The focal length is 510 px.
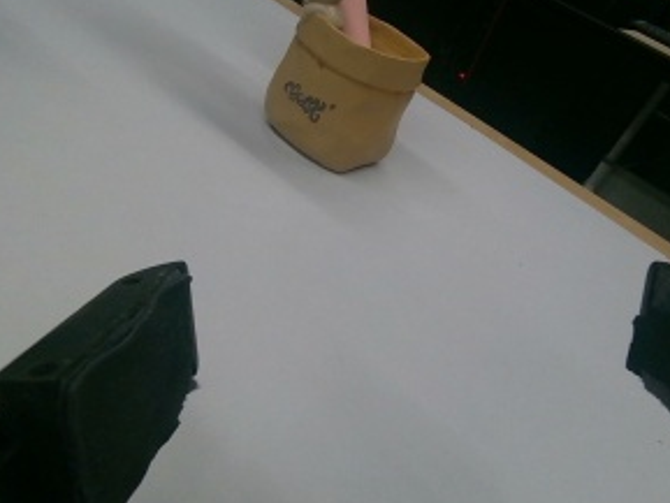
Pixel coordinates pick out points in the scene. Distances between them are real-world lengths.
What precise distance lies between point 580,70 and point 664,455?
1.595 metres

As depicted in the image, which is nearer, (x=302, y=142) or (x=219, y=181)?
(x=219, y=181)

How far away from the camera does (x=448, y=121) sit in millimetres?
452

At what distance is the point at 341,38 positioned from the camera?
0.265 m

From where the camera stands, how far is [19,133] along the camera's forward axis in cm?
24.1

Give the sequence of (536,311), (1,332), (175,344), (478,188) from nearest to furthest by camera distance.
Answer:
(175,344) < (1,332) < (536,311) < (478,188)

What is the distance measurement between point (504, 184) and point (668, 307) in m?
0.318

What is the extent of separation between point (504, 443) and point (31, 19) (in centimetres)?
36.8

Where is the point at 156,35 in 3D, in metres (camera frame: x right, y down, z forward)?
(-0.131, -0.160, 0.381)

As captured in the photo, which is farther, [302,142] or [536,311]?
[302,142]

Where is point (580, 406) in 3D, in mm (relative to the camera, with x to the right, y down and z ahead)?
(109, 69, 216)

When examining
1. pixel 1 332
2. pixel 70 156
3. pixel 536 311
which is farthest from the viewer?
pixel 536 311

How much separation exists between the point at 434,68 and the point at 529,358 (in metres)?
1.788

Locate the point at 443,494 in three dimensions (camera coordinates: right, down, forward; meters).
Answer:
(0.036, 0.081, 0.164)

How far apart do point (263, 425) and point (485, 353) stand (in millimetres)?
109

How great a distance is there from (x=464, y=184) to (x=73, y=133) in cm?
24.5

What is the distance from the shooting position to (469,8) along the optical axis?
68.62 inches

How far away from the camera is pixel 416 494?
6.35 inches

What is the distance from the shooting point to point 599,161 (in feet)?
5.062

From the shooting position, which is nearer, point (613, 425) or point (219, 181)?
point (613, 425)

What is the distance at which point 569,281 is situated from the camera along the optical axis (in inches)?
11.77

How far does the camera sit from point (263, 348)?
0.189m

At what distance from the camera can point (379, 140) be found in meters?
0.304
